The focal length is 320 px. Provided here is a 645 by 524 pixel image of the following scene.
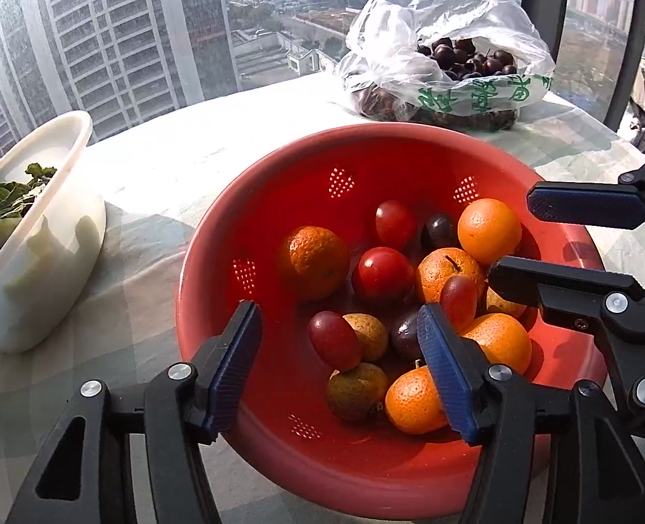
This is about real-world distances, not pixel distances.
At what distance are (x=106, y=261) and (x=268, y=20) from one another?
1.278 ft

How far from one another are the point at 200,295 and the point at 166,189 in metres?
0.177

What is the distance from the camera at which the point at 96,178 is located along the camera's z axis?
0.289m

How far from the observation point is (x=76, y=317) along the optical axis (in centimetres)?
18.1

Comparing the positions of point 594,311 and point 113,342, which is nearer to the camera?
point 594,311

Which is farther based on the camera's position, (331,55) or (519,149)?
(331,55)

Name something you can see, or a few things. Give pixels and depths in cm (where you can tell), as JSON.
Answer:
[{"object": "white bowl", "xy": [85, 227], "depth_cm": 18.2}, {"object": "red colander", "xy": [255, 216], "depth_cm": 16.2}, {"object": "small dark red fruit", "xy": [334, 340], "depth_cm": 12.8}, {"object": "clear plastic bag", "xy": [453, 29]}, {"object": "table", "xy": [150, 216], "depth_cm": 23.3}]

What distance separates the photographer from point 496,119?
26.8 centimetres

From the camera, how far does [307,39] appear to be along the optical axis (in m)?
0.406

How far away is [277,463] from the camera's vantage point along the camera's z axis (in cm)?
8.6

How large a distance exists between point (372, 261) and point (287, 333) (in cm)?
5.7

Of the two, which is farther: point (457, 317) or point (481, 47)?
point (481, 47)

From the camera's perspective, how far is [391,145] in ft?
0.589

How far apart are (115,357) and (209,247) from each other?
0.351 ft

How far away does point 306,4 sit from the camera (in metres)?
0.363

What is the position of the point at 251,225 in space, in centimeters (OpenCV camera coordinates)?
(-3.6, -1.8, 16.0)

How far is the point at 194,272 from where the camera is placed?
0.129 m

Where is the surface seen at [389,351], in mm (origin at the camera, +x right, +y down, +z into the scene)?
(32, 45, 153)
